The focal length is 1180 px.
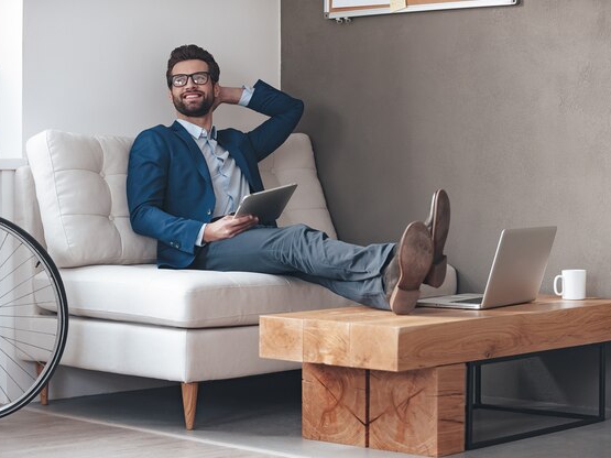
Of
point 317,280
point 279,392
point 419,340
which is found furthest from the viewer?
point 279,392

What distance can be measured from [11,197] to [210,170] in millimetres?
723

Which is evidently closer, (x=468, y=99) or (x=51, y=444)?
(x=51, y=444)

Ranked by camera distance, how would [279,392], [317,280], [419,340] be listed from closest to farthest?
1. [419,340]
2. [317,280]
3. [279,392]

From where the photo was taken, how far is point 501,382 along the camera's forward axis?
4.36 metres

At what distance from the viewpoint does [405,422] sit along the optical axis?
334 centimetres

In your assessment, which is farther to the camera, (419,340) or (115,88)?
(115,88)

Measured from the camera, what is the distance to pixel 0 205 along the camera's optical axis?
4165 millimetres

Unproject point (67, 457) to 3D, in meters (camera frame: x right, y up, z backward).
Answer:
(-0.65, -0.62, -3.20)

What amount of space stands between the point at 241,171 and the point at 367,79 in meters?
0.71

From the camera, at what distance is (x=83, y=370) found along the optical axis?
14.2ft

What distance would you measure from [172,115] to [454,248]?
124 cm

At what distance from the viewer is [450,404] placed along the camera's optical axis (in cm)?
331

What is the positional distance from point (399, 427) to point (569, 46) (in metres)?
1.60

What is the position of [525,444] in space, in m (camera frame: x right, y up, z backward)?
(0.65, -0.63, -3.48)

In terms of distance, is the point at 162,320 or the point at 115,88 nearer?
the point at 162,320

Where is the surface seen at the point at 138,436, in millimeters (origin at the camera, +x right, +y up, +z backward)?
(-504, -625, -3542)

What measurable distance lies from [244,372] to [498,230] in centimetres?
118

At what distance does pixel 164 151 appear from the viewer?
13.7 ft

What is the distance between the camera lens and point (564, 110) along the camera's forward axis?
4193mm

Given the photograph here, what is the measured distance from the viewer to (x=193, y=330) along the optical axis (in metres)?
3.61

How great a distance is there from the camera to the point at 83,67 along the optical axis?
4.37 meters

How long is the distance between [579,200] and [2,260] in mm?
2046
